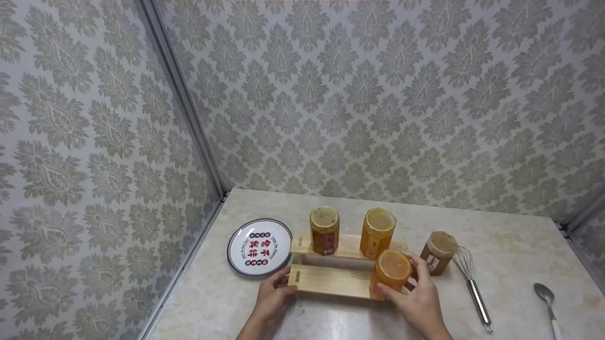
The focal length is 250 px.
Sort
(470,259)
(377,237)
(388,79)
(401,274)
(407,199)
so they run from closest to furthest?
(401,274), (377,237), (388,79), (470,259), (407,199)

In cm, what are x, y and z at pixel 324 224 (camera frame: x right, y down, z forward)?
(3.8, 11.9, 54.9)

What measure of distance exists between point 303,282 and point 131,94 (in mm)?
612

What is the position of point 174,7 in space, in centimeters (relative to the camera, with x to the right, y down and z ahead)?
(-31.2, -38.0, 58.5)

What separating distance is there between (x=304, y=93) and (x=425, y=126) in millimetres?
336

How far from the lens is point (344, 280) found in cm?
62.9

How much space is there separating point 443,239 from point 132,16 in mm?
909

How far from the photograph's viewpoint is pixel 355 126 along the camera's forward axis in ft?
2.321

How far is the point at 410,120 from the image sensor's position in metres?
0.668

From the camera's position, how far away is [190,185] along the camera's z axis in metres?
0.818

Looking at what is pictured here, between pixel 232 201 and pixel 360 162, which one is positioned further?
pixel 232 201

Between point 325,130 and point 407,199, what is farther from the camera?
point 407,199

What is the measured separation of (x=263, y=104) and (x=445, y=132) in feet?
1.661

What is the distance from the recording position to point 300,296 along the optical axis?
656 millimetres

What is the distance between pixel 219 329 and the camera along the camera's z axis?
605 mm

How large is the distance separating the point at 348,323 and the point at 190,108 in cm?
73.2

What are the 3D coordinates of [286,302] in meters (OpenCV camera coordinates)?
(-0.054, 0.342, 0.641)

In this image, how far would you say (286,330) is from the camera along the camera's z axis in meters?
0.599

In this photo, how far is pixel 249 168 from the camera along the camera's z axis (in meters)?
0.895

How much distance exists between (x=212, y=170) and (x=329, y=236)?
21.45 inches

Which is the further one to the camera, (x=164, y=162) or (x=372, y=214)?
(x=164, y=162)

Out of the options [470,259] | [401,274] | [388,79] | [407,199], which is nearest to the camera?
[401,274]

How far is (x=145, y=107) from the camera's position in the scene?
2.026 feet
